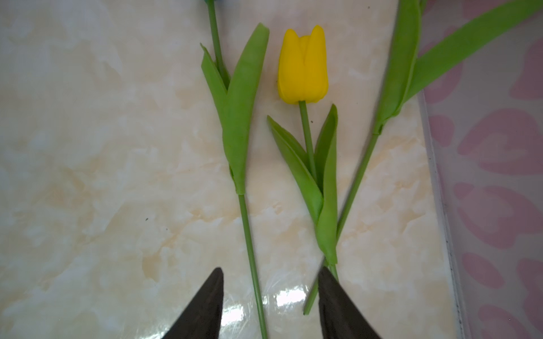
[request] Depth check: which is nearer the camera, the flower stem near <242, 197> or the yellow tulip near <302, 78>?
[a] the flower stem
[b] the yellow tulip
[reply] [b]
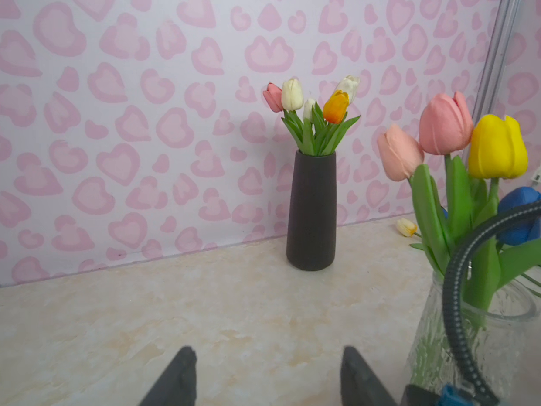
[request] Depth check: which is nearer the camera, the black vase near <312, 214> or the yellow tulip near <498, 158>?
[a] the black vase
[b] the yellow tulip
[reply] [b]
